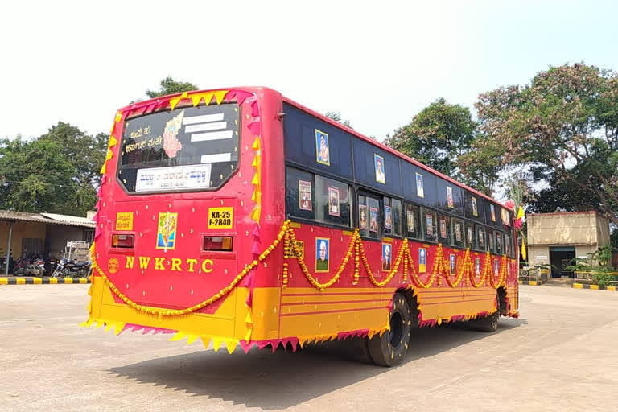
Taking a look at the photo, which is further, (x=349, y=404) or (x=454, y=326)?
(x=454, y=326)

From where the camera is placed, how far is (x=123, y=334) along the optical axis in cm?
904

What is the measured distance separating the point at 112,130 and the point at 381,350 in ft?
15.1

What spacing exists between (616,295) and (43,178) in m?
36.4

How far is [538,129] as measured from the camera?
102 ft

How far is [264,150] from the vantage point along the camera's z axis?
479 centimetres

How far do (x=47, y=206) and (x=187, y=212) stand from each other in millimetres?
35814

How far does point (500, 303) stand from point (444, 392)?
716cm

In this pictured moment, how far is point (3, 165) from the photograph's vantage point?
3447 centimetres

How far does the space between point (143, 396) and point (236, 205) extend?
84.3 inches

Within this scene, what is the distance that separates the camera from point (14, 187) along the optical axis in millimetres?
34531

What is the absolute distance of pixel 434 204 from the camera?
28.1 feet

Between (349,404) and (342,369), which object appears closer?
(349,404)

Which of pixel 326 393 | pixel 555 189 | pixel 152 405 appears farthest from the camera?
pixel 555 189

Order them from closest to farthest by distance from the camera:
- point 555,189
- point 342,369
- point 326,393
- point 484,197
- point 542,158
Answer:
point 326,393 → point 342,369 → point 484,197 → point 542,158 → point 555,189

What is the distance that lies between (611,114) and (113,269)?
33.6m

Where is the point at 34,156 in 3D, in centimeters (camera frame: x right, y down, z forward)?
(-1985, -357, 3500)

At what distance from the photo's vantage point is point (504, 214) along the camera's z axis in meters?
12.6

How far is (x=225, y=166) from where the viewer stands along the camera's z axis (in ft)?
16.3

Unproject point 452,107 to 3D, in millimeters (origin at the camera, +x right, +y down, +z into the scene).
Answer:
(11145, -7648, 37594)

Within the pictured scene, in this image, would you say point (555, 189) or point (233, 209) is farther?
point (555, 189)

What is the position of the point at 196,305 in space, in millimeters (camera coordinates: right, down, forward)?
(-1120, 992, 4836)

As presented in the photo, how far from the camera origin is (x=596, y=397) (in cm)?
538
